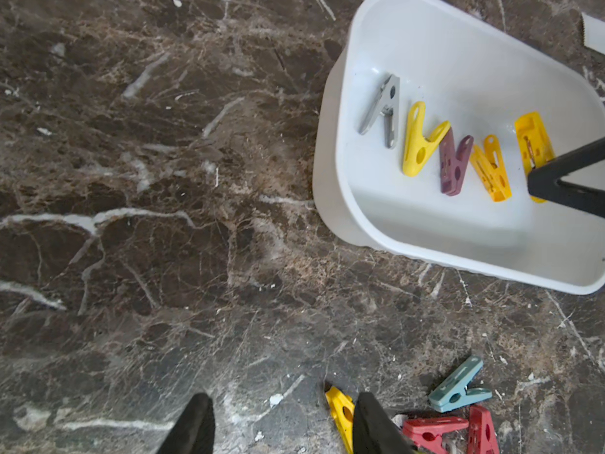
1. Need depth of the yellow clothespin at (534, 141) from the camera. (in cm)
21.7 cm.
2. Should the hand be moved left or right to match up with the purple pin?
Right.
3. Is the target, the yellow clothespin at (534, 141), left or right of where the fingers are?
Right.
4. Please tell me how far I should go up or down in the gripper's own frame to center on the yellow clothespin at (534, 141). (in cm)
3.8 cm up.
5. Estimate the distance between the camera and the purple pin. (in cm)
27.2 cm.
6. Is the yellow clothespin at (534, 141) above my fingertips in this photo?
Yes.
